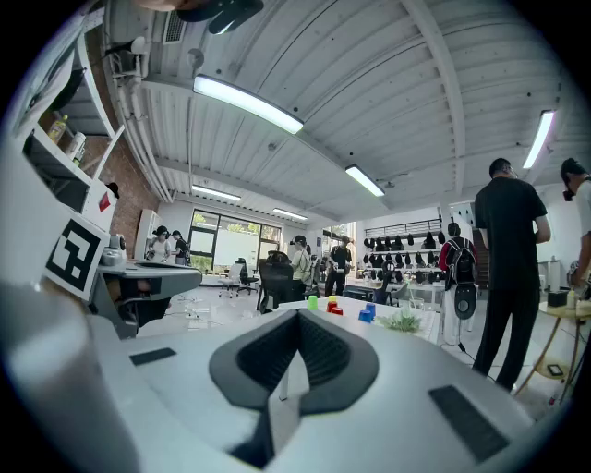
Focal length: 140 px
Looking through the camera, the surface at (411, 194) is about 293.6 cm away.
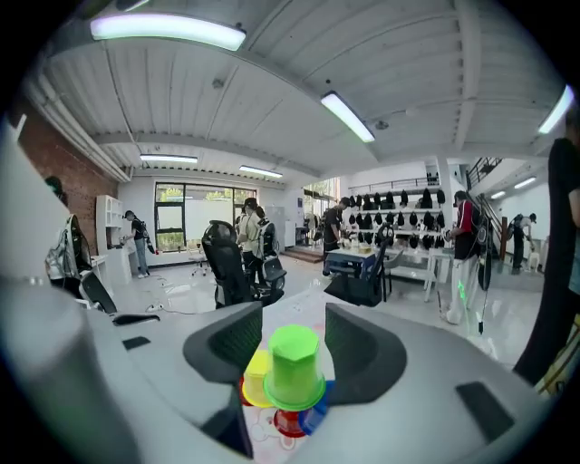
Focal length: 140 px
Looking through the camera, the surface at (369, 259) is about 199.7 cm away.
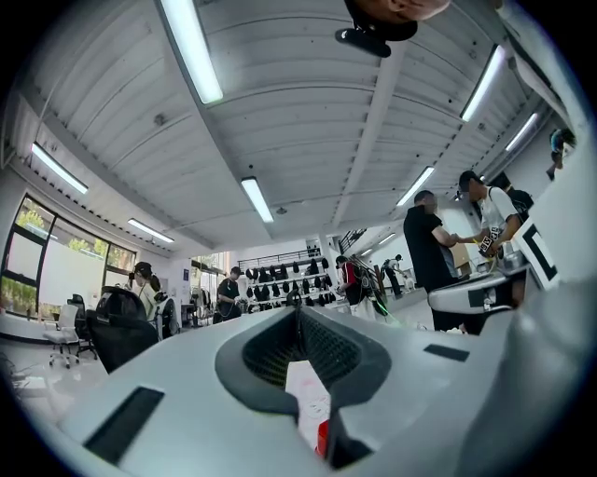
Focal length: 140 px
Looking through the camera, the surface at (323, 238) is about 402.6 cm away.
